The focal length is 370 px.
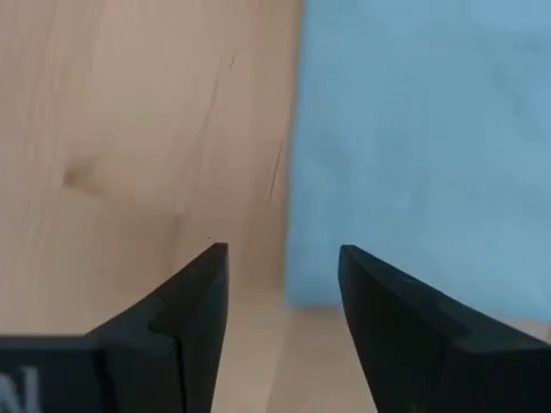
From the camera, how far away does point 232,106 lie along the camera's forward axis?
13.9 cm

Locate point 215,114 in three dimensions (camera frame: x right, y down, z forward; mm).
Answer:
(-23, -35, 139)

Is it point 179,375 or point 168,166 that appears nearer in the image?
point 179,375

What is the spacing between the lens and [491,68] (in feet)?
0.476

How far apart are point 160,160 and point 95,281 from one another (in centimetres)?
5.3

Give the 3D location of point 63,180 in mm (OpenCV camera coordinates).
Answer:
(-81, -10, 136)

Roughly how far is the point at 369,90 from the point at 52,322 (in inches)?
5.94

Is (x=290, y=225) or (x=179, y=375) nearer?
(x=179, y=375)

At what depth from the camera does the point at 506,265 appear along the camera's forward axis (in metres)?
0.148

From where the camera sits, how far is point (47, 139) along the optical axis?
135 millimetres

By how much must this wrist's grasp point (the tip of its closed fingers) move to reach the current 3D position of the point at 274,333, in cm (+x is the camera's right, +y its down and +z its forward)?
(-0.3, 3.0, 3.4)

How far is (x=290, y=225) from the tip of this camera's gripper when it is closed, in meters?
0.035

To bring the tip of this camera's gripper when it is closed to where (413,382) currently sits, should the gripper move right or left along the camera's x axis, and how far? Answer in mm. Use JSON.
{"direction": "right", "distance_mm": 23}

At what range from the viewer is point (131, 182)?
0.452ft

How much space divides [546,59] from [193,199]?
14.3 cm

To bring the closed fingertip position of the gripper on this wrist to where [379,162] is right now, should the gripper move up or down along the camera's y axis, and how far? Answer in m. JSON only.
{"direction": "up", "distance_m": 0.035}

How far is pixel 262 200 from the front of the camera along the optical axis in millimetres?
141

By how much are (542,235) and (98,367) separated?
6.49 inches

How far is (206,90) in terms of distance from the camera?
0.455 feet

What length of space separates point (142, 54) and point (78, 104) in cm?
3.1

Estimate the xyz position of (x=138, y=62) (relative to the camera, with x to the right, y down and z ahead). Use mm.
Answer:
(-52, -54, 137)

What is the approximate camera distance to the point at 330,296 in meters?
0.144

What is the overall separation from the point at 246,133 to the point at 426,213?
7.5 cm

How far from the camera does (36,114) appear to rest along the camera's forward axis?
0.442 feet
